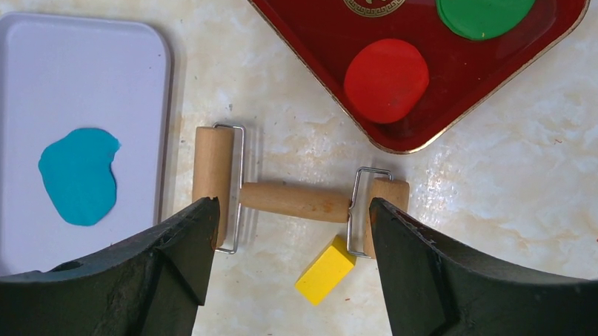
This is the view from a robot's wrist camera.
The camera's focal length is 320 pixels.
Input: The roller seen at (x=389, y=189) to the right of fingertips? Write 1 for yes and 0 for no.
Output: 1
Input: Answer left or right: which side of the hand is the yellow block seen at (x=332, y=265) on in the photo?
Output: Right
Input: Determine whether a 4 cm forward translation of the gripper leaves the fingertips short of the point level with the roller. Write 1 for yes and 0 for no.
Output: 1
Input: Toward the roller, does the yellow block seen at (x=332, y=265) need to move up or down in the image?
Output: Up
